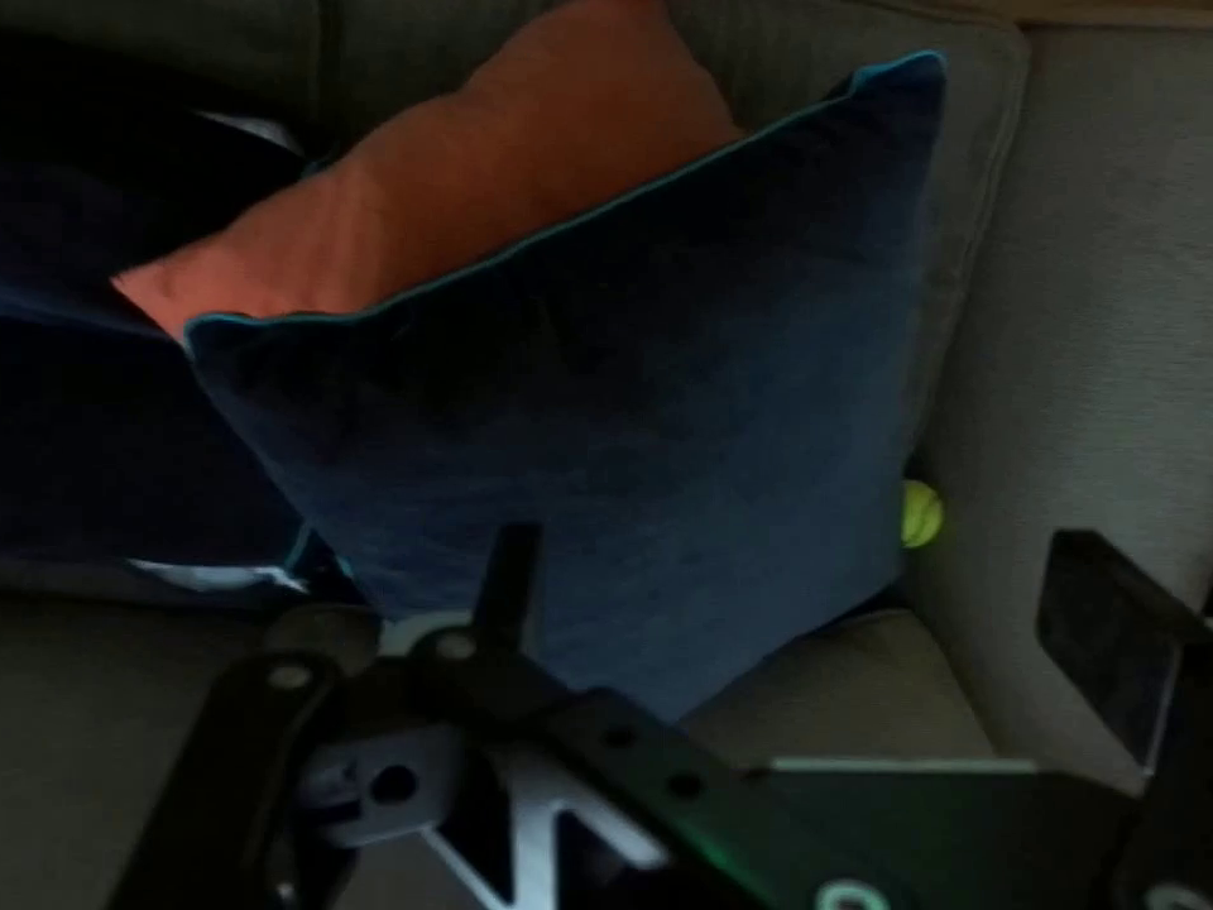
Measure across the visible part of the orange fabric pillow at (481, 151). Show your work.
Real span ≈ 39.7 cm
Endpoints: (143, 311), (689, 53)
Span in the image = √((689 - 143)² + (311 - 53)²) = 604 px
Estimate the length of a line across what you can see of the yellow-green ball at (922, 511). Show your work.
Real span ≈ 6.0 cm
Endpoints: (921, 547), (924, 483)
Span in the image = √((924 - 921)² + (547 - 483)²) = 64 px
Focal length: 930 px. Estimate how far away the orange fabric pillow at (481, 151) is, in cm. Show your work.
Distance = focal length × real span / span in the image = 930 × 39.7 / 604 = 61.1 cm
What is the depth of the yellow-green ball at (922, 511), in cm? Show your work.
Distance = focal length × real span / span in the image = 930 × 6.0 / 64 = 87.2 cm
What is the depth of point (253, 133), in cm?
61.4
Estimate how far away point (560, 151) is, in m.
0.58
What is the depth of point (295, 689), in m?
0.10
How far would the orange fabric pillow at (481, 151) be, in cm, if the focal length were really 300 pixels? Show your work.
Distance = focal length × real span / span in the image = 300 × 39.7 / 604 = 19.7 cm
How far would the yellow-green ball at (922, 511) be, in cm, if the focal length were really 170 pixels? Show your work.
Distance = focal length × real span / span in the image = 170 × 6.0 / 64 = 15.9 cm
